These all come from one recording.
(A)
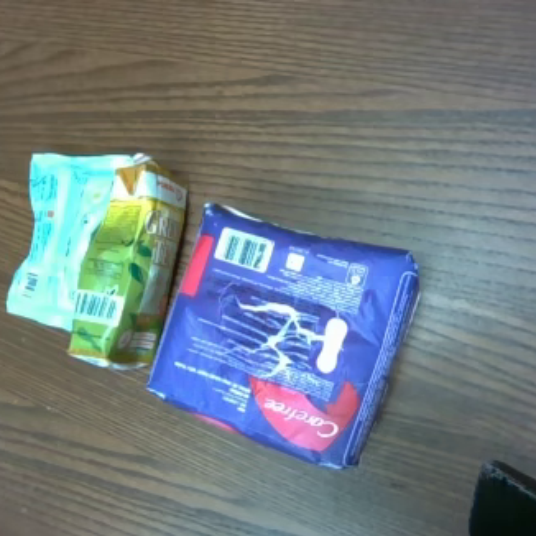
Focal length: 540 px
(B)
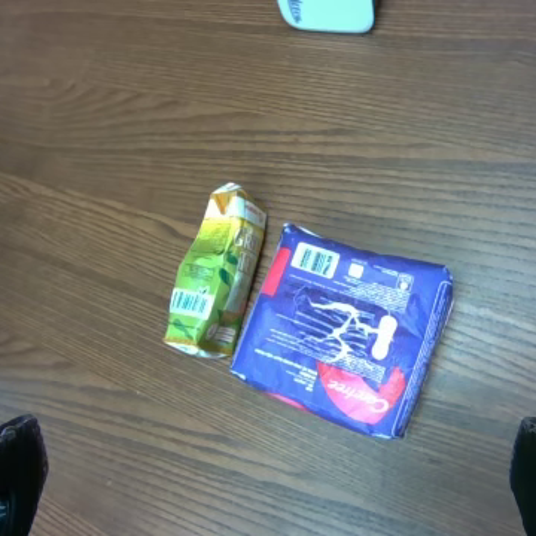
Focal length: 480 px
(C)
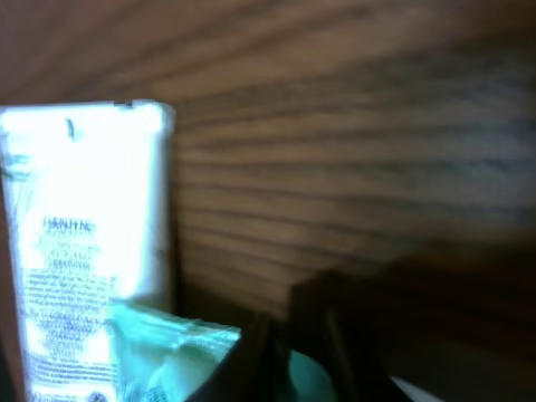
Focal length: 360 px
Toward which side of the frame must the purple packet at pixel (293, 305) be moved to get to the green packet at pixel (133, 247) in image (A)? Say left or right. left
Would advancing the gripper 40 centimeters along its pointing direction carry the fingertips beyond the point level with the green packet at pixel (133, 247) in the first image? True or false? true
